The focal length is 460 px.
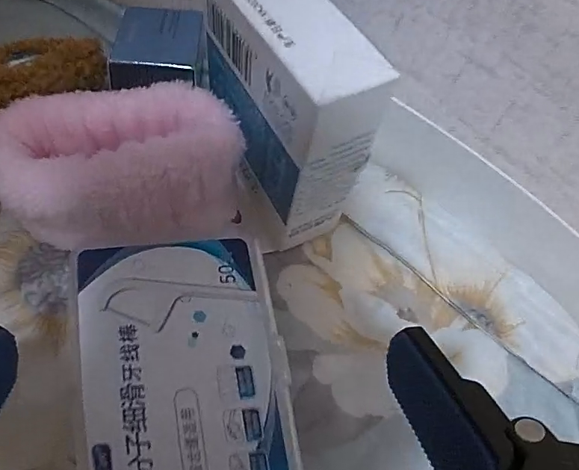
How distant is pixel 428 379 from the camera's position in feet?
0.305

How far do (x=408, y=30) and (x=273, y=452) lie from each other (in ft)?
0.432

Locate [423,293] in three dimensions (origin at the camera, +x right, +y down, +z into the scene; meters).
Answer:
(0.050, 0.022, 0.166)

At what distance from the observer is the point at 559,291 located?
0.564 ft

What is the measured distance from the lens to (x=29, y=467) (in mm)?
106

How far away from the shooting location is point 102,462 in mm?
91

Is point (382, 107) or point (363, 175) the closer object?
point (382, 107)

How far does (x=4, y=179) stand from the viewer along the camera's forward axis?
0.112m

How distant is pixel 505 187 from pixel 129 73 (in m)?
0.139

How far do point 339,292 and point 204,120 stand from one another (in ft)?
0.245

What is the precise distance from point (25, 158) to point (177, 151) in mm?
46

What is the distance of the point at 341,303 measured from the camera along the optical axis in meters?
0.157

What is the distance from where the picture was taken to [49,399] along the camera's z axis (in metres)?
0.118

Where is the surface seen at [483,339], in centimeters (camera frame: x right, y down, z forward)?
(7.6, 4.1, 16.4)

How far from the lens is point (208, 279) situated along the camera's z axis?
119mm

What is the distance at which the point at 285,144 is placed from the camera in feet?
0.373

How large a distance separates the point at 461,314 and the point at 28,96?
0.569 ft

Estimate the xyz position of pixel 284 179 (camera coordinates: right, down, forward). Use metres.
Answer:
(-0.001, -0.015, 0.125)

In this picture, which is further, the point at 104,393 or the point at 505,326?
the point at 505,326

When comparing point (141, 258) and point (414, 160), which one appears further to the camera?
point (414, 160)

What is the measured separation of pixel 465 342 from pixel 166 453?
0.376ft
